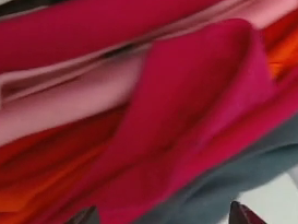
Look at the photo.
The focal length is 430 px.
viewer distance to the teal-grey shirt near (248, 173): 28.4 cm.
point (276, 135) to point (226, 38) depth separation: 6.8 cm.
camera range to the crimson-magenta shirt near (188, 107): 21.3 cm.
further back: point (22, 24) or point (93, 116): Point (93, 116).
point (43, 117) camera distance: 19.4 cm.
